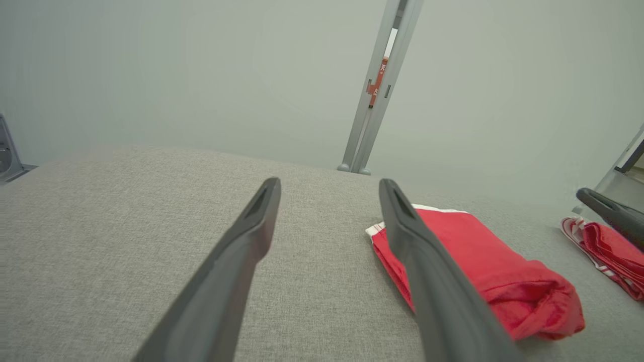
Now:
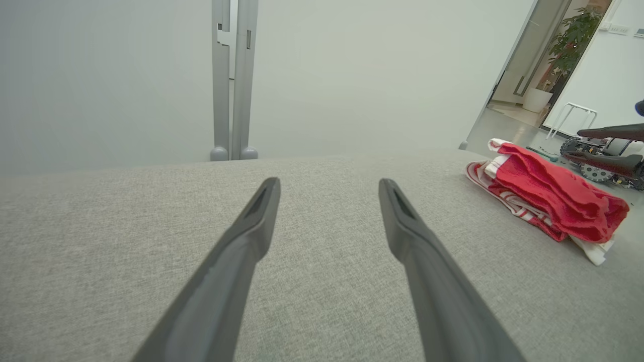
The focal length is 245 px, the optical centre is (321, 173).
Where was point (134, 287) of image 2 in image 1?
[340, 224]
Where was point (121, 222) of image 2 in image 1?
[325, 194]
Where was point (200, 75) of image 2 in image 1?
[347, 112]
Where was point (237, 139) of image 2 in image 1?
[359, 161]
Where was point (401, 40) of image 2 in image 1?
[519, 100]
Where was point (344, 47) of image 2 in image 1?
[463, 102]
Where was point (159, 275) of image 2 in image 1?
[350, 222]
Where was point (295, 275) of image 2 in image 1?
hidden
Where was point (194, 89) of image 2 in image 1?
[340, 121]
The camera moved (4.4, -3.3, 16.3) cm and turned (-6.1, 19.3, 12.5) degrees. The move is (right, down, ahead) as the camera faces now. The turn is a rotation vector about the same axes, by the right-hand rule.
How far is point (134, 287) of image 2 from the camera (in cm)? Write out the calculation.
Same point in image 1: (340, 224)
Lens distortion: small
With the camera's turn undone = (340, 224) rotated by (6.1, -19.3, -12.5) degrees = (265, 202)
Shift in x = 265 - 134 = 131 px
Pixels from centre = 265 - 321 = -56 px
Depth = (focal length × move right - pixels from centre × move ahead) / shift = (245 × 4.4 - (-56) × 16.3) / 131 = (1078 - (-912.8)) / 131 = 1990.8 / 131 = 15.2 cm
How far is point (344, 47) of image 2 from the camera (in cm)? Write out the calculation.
Same point in image 1: (463, 102)
Lens distortion: small
With the camera's turn undone = (463, 102) rotated by (6.1, -19.3, -12.5) degrees = (352, 64)
Shift in y = 64 - 47 = 17 px
Pixels from centre = 64 - 173 = -109 px
Depth = (focal length × move down - pixels from centre × move ahead) / shift = (245 × (-3.3) - (-109) × 16.3) / 17 = (-808.5 - (-1776.7)) / 17 = 968.2 / 17 = 57.0 cm
